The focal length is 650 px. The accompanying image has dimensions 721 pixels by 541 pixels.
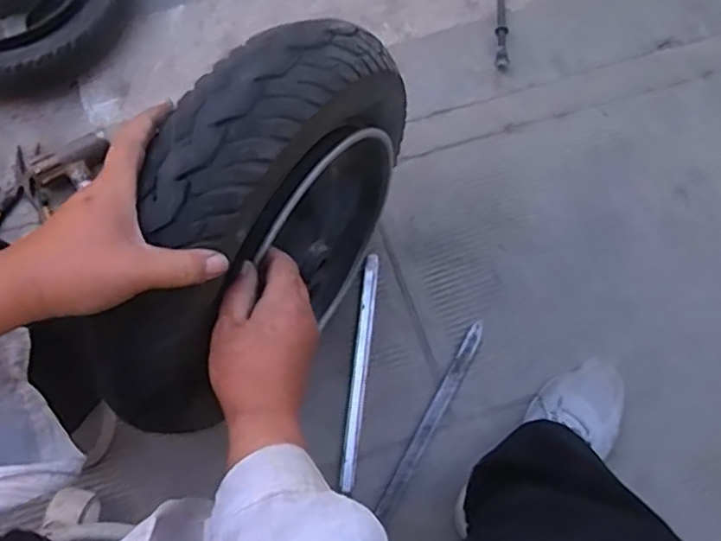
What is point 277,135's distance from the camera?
0.430m

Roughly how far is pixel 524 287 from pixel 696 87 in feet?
1.282

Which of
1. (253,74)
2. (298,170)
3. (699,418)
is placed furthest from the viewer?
(699,418)

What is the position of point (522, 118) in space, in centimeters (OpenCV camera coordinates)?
(21.6, -20.3, 86.9)

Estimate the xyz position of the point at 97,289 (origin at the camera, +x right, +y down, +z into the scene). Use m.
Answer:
(-0.154, 0.011, 0.380)

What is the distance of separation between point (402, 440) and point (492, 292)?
8.16 inches

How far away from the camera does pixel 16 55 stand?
80.5cm

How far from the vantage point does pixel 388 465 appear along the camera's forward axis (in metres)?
0.739

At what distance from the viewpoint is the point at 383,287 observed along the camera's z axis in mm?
802

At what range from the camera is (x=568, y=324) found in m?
0.770

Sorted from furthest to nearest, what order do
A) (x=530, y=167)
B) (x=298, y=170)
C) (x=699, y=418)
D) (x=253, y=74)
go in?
1. (x=530, y=167)
2. (x=699, y=418)
3. (x=298, y=170)
4. (x=253, y=74)

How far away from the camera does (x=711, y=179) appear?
2.822 ft

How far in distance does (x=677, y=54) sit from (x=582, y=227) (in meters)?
0.311

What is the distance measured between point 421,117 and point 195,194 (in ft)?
1.703

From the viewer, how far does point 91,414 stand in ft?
2.297

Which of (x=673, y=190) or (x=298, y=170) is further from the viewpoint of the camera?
(x=673, y=190)

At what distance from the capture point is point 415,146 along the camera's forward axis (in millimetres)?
854

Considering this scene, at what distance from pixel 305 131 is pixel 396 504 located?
455 millimetres

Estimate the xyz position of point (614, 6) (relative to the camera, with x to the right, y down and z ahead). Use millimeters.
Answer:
(362, -377, 927)

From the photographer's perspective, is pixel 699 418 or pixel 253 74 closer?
pixel 253 74

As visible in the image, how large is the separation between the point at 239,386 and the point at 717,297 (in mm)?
664

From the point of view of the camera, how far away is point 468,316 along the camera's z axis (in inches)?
31.01
